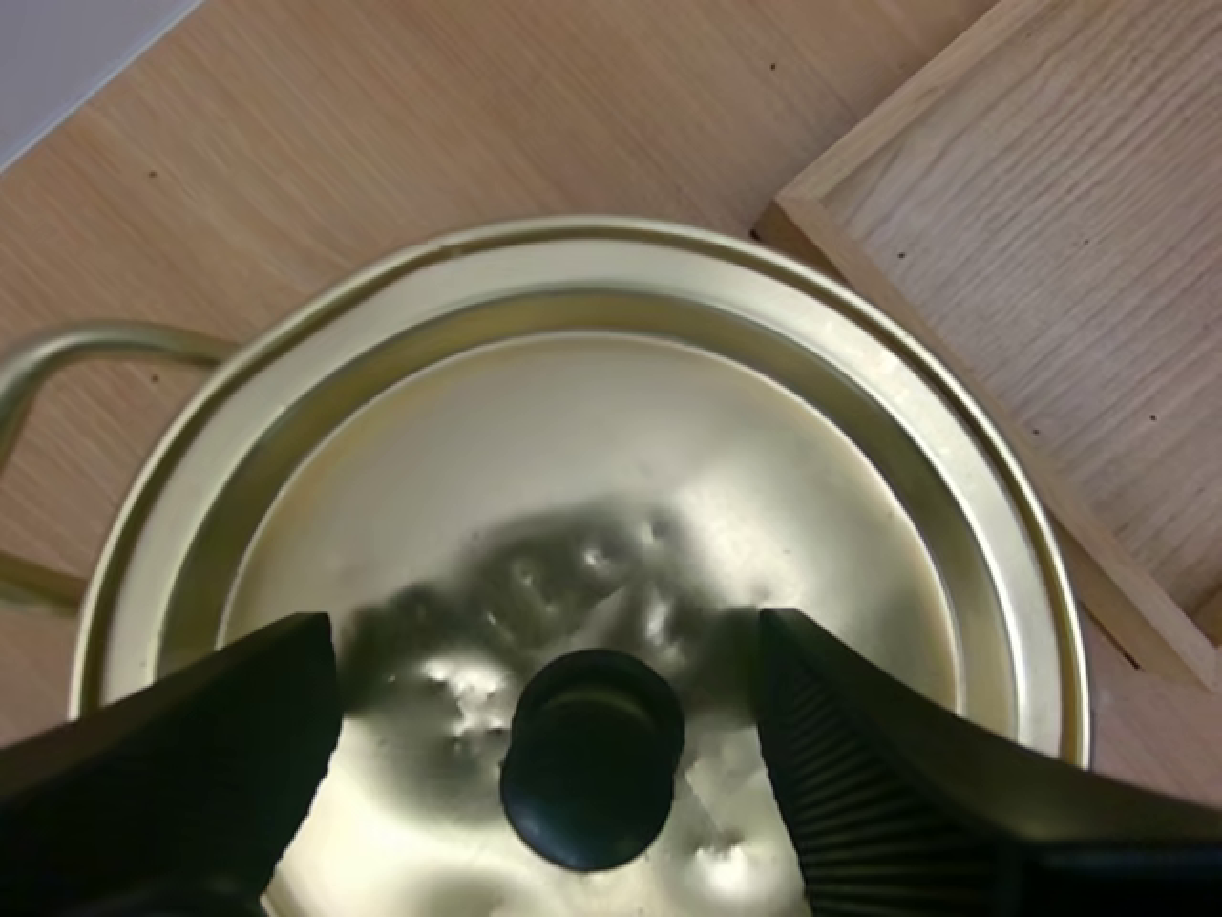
(1) Would you mind estimating how wide the black knob is?
Solution: 22 millimeters
(2) Estimate the physical length of the black knob from the picture.
Solution: close to 33 millimeters
(3) I want to know how far the black knob is from the camera.
Solution: Approximately 98 millimeters.
